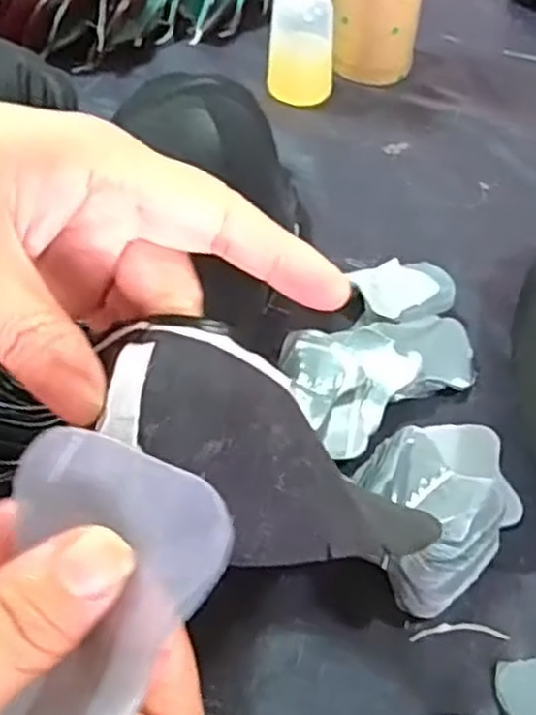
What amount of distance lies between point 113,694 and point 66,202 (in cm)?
12.7

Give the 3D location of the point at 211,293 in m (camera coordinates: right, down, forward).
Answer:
(-0.034, -0.040, 0.476)

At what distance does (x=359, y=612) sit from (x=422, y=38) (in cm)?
67.8

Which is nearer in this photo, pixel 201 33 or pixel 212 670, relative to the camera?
pixel 212 670

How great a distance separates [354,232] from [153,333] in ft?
1.468

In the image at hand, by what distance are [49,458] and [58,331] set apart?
4.0 centimetres

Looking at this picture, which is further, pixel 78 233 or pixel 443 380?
pixel 443 380

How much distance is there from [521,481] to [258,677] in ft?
0.695

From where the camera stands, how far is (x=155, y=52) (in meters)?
0.809

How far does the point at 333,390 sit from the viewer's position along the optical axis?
1.653 ft

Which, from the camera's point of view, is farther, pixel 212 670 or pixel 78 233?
pixel 212 670

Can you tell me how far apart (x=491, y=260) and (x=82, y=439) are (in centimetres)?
50.1

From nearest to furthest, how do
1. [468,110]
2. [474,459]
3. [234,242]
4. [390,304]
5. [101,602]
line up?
[101,602]
[234,242]
[474,459]
[390,304]
[468,110]

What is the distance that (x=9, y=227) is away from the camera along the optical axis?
20.8cm

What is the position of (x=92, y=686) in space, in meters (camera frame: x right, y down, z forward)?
(-0.039, 0.073, 0.164)

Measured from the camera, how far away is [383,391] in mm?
502

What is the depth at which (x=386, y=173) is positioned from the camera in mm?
689

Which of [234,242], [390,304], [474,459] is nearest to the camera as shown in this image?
[234,242]

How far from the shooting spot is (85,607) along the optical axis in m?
0.166

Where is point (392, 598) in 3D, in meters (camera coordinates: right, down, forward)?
(0.073, 0.142, 0.424)

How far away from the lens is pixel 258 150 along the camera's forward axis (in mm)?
515

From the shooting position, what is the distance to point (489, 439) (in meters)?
0.491

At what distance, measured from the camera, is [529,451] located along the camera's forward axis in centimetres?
48.4
